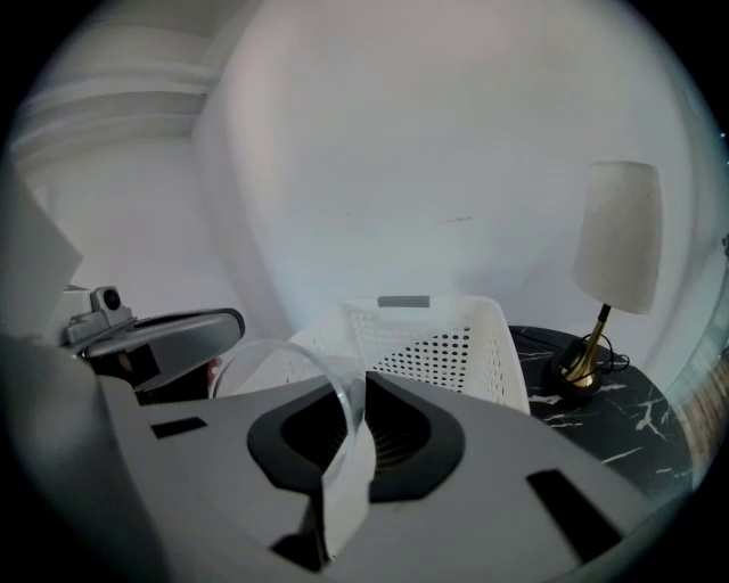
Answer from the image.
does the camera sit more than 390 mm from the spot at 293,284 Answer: Yes
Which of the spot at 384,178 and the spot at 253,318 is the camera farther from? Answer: The spot at 253,318
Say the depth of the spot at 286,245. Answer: 605 mm
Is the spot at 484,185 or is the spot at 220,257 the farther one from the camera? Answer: The spot at 220,257
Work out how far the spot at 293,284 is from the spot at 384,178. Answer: 533 mm
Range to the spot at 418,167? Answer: 327 mm
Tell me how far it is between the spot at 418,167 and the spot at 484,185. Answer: 146 mm
